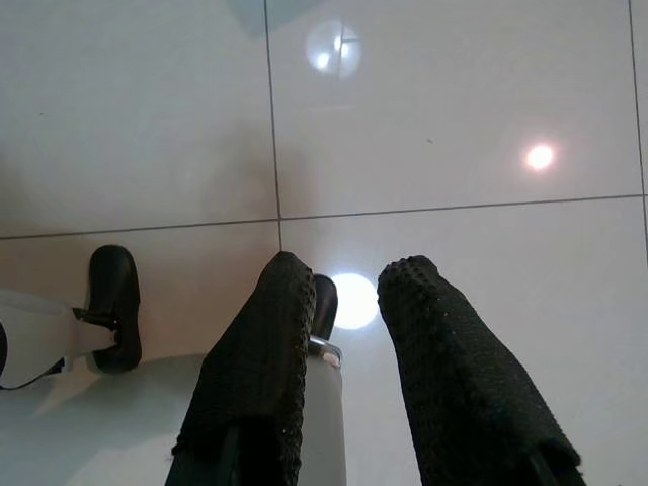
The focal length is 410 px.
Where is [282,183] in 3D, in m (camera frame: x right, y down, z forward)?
(-0.065, -0.089, 0.654)

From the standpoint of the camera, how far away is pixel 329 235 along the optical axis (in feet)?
2.129

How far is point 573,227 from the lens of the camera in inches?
26.14

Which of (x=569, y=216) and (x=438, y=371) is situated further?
(x=569, y=216)

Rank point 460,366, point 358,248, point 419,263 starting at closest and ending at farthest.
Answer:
point 460,366, point 419,263, point 358,248

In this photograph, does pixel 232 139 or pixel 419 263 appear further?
pixel 232 139

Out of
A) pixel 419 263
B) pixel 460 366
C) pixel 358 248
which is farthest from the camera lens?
pixel 358 248

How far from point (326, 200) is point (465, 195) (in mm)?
221

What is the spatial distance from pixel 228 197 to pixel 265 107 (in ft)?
0.516

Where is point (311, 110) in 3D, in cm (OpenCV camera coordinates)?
(-2.0, -20.7, 65.5)

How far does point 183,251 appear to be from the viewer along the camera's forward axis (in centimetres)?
64.9

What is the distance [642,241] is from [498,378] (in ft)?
2.569

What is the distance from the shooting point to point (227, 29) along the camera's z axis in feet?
2.155

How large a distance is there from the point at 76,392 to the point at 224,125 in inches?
19.03

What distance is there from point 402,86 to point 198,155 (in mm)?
346

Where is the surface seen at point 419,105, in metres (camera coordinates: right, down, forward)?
(0.156, -0.216, 0.658)

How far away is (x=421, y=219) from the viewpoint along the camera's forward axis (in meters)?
0.646

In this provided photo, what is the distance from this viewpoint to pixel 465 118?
2.154 feet

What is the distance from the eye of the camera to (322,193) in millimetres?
651

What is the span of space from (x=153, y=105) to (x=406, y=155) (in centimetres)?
41.4

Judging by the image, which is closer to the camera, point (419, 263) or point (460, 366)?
point (460, 366)

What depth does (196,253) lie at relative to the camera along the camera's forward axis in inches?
25.54

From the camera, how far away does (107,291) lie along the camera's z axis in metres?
0.602
